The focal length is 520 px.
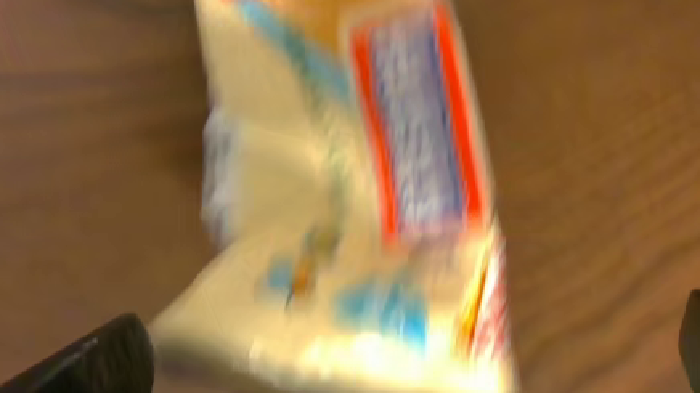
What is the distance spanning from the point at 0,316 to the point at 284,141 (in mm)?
127

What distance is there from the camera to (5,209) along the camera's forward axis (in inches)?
8.81

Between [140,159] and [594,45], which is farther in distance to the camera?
[594,45]

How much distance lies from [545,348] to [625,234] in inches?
3.08

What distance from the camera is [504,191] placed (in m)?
0.263

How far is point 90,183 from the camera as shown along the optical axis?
23.1 centimetres

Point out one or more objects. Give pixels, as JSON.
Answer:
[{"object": "blurred yellow packet", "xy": [352, 146]}]

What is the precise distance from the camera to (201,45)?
24.8 cm

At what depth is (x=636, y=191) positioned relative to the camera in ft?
0.909

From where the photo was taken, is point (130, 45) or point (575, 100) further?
point (575, 100)

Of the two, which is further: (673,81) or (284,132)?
(673,81)

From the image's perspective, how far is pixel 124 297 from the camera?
0.226 m

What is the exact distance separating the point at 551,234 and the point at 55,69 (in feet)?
0.806

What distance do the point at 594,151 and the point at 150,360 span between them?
255mm

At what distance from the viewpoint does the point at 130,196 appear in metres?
0.233

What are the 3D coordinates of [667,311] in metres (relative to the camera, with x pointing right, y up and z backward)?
(0.170, -0.062, -0.267)

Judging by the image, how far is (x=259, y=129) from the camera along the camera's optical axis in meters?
0.226

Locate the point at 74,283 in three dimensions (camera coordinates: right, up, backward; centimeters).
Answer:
(-11.0, -3.4, -22.4)
